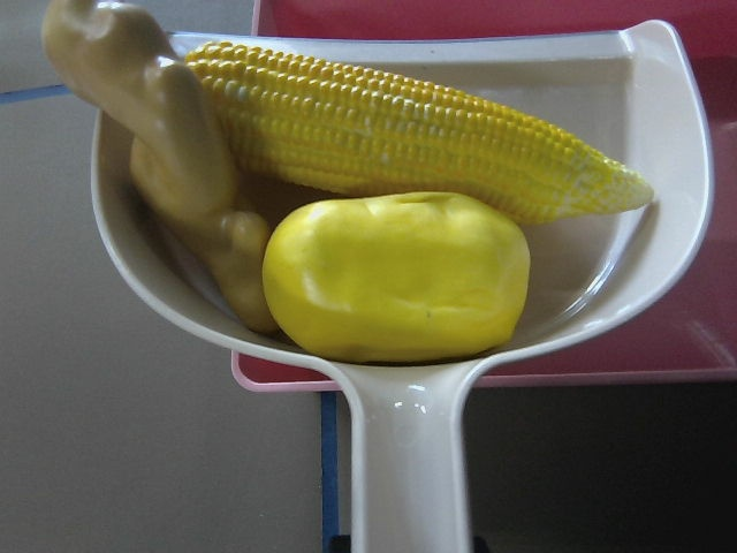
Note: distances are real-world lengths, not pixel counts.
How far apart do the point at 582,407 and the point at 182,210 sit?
0.25 metres

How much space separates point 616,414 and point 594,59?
197mm

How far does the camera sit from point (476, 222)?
166mm

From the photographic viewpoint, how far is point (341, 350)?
0.16 metres

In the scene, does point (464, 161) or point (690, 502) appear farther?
point (690, 502)

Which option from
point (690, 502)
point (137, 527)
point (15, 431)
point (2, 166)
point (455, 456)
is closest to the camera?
point (455, 456)

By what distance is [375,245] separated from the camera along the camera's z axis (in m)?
0.16

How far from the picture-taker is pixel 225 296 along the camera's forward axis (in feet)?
0.60

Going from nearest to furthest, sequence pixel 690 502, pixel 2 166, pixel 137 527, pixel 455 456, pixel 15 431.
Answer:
1. pixel 455 456
2. pixel 690 502
3. pixel 137 527
4. pixel 15 431
5. pixel 2 166

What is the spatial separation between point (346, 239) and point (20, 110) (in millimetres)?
411

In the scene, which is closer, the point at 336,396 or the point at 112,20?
the point at 112,20

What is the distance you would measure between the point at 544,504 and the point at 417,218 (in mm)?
219

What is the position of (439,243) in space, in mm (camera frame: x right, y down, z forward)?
(21, -11, 162)

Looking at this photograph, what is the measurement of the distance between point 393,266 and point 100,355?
28.5 cm

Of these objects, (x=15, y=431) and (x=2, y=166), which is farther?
(x=2, y=166)

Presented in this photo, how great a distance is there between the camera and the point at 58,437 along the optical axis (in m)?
0.35

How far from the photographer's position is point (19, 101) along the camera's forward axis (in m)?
0.44

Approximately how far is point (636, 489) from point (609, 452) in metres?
0.02

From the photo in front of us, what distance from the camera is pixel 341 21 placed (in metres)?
0.34

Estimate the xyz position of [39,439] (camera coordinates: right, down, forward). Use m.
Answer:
(-0.219, 0.106, 0.354)

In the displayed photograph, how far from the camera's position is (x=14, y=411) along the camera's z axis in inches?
14.26

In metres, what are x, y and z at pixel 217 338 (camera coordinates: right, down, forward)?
(-0.044, 0.017, 0.154)

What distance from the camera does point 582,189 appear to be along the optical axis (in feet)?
0.61
